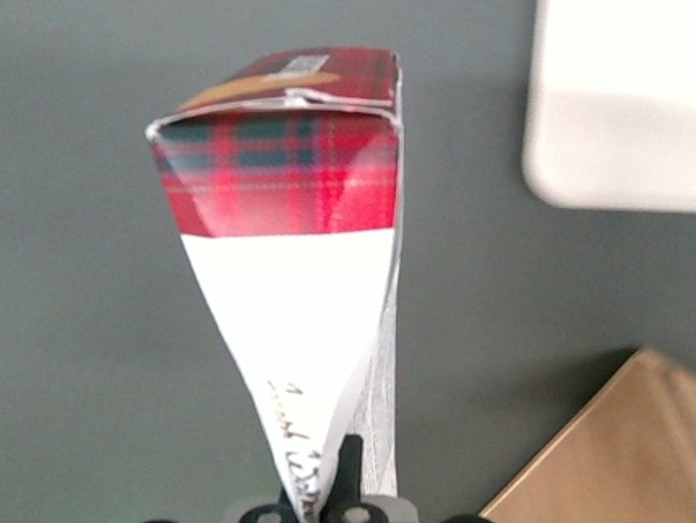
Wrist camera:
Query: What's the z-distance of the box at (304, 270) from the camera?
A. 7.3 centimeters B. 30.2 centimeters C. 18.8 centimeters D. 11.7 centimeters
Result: D
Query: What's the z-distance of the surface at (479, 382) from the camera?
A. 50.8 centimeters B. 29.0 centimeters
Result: A
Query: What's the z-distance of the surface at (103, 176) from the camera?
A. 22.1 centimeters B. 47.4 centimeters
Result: B
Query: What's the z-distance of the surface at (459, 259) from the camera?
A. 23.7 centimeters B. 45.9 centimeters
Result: B
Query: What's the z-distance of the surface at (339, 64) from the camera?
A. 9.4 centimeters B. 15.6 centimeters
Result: B
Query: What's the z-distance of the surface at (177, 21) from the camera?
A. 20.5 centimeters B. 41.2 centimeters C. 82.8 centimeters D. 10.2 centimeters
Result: B
